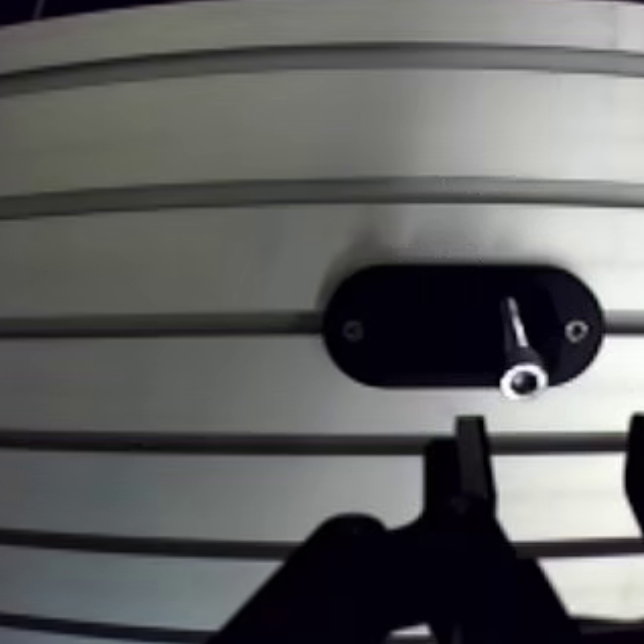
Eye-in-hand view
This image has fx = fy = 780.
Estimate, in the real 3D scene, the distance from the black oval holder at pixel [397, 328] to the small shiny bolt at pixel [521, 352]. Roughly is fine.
Around 52 millimeters, point to point.

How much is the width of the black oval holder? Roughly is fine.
44 millimeters wide.

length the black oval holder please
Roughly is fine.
Estimated 105 millimeters.

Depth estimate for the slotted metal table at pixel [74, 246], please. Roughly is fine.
Around 282 millimeters.

